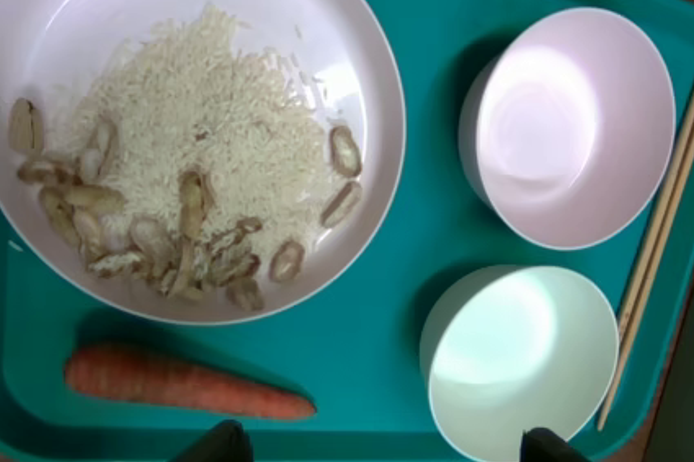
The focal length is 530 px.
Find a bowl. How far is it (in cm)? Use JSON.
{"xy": [569, 111], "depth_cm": 30.4}
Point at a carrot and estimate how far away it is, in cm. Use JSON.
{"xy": [115, 373], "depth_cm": 24.6}
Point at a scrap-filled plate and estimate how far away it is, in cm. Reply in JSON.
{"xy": [169, 79], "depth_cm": 24.0}
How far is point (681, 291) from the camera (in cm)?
35.9
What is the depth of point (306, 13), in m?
0.252
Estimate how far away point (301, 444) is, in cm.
30.9
